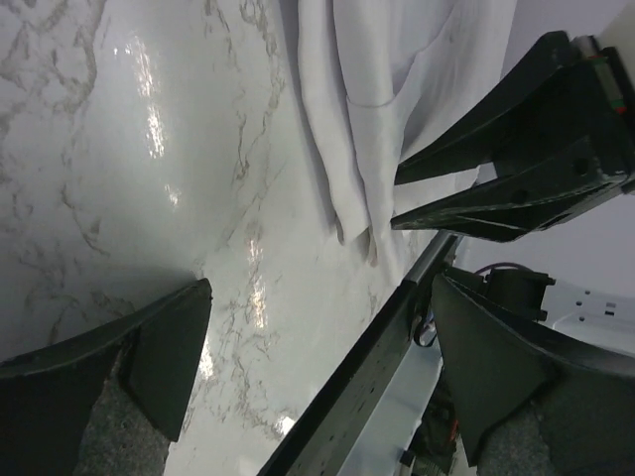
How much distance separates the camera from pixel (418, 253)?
45.9 centimeters

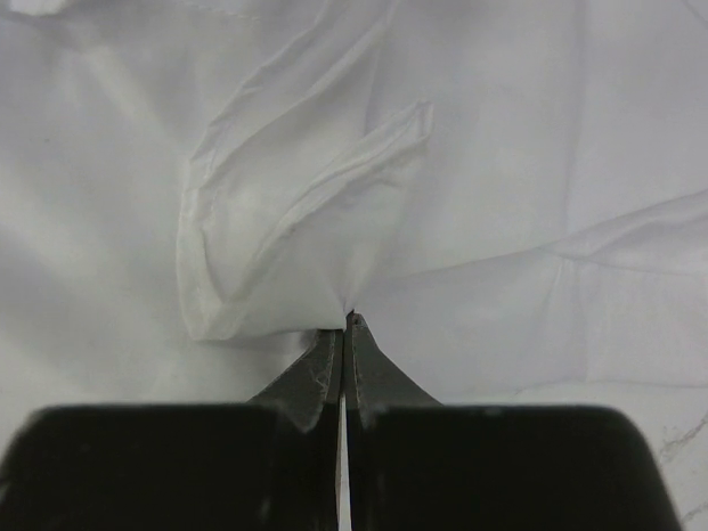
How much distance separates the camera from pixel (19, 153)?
12.8 centimeters

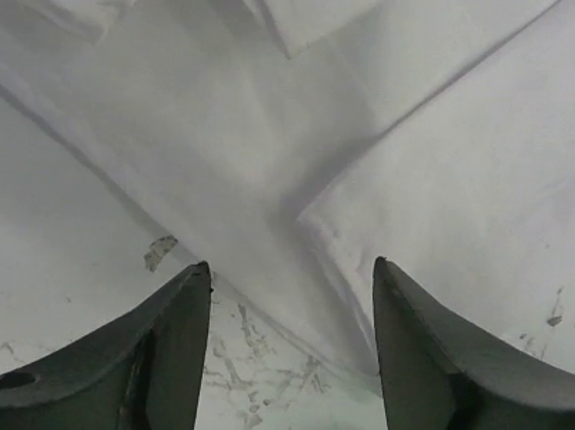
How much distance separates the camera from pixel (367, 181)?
18.1 centimeters

